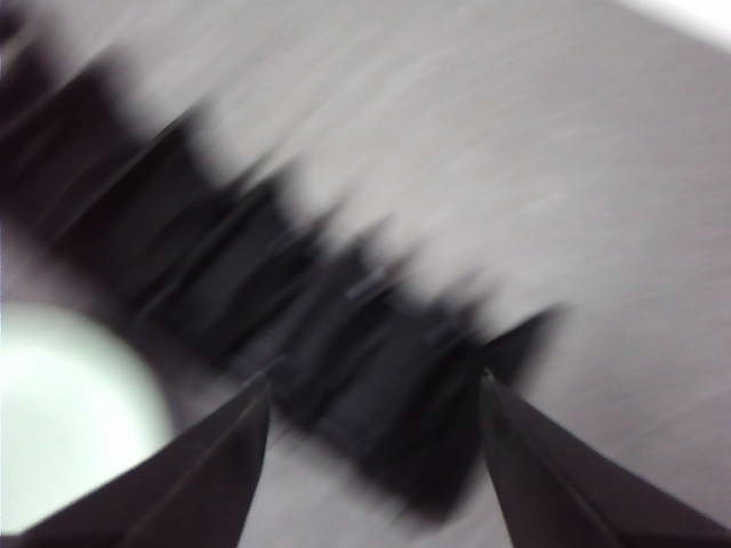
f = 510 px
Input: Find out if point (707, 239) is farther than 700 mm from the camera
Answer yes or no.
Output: no
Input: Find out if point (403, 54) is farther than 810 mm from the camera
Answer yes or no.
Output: no
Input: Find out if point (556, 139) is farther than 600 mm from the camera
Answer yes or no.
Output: no
